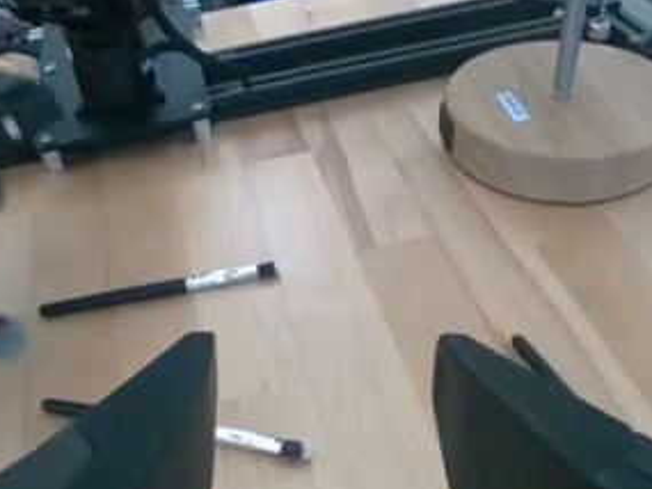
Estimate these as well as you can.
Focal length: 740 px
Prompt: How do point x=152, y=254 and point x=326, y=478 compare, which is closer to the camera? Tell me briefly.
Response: Point x=326, y=478 is the nearer one.

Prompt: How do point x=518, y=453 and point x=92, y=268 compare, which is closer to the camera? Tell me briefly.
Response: Point x=518, y=453 is the nearer one.

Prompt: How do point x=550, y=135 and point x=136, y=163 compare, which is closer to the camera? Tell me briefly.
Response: Point x=550, y=135 is the nearer one.

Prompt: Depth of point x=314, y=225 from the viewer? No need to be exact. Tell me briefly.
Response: 448 millimetres from the camera.

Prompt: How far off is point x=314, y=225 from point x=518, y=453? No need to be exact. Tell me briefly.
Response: Around 369 millimetres, point to point.

